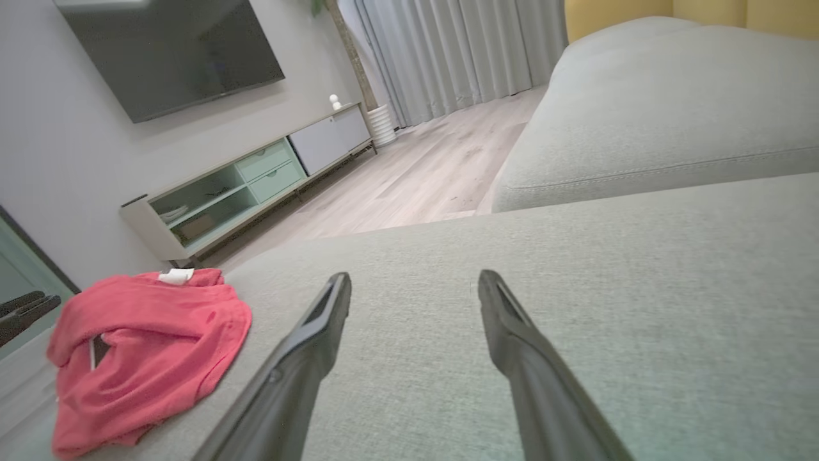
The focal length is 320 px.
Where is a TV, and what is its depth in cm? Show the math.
Pixel: (180, 53)
Edges: (93, 61), (277, 61)
Size in the image = 277 - 93 = 184 px
Physical size ~ 117.7 cm
Depth = focal length * physical size / size in the image = 320 * 117.7 / 184 = 204.7 cm
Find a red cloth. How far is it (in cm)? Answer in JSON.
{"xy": [174, 327], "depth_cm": 28.4}
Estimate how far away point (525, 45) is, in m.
2.896
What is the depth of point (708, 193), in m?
0.246
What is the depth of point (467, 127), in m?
2.590
